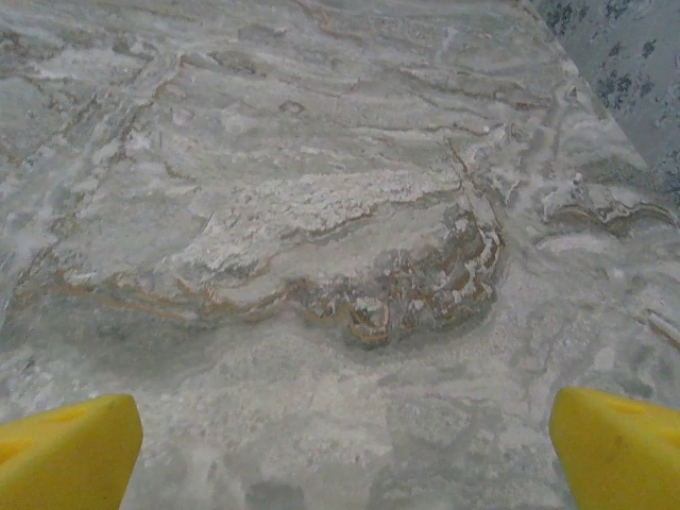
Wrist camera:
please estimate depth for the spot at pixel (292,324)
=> Somewhere near 0.174 m.
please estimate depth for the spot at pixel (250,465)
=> Somewhere near 0.144 m.
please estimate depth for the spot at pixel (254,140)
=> Somewhere near 0.227 m.
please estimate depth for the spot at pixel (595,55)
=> Somewhere near 0.390 m.
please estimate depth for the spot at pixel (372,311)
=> Somewhere near 0.183 m.
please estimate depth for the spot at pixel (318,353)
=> Somewhere near 0.169 m.
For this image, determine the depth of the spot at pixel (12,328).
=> Close to 0.155 m.
